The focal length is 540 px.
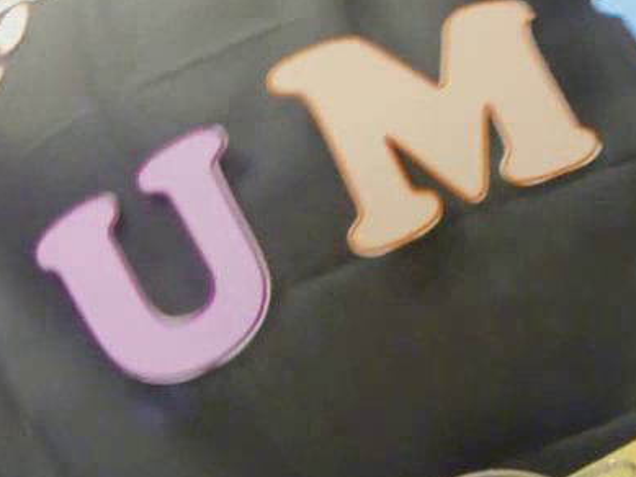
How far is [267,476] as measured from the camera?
61.0cm

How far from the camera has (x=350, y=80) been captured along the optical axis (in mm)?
661

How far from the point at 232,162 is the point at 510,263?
1.212ft

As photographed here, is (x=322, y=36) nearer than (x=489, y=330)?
No

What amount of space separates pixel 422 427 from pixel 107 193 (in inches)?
21.16

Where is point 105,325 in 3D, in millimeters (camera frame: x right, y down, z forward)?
(-280, 104, 653)

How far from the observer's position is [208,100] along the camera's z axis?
67.6 cm

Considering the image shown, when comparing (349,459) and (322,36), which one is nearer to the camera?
(349,459)

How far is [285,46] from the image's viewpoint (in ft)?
2.223

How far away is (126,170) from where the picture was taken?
67.5cm

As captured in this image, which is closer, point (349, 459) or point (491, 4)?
point (349, 459)

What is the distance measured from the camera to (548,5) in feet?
2.194

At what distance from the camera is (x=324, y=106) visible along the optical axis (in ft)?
2.161

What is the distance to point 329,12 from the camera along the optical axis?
68.2cm

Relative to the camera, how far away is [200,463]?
620 millimetres

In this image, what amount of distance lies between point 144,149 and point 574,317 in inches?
23.88

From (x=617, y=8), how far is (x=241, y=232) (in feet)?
2.118

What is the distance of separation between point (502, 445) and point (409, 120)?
0.483m

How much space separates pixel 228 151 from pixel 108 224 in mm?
182

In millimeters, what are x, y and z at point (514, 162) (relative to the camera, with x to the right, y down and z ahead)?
(230, -116, 632)

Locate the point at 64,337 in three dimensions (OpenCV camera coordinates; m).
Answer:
(-0.349, 0.115, 0.658)
